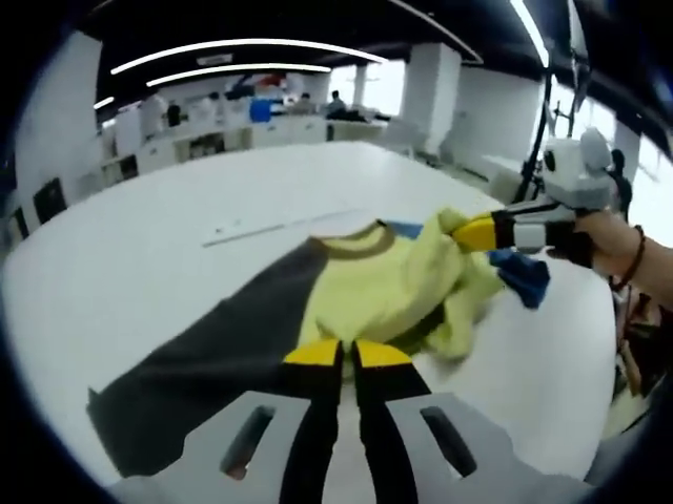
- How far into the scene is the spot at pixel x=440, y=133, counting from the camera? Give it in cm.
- approximately 337.1 cm
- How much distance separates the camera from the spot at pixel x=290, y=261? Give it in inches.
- approximately 10.5 in
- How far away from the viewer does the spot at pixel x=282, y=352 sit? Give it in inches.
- approximately 6.6 in
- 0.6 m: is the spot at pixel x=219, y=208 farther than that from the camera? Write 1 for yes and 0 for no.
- 0
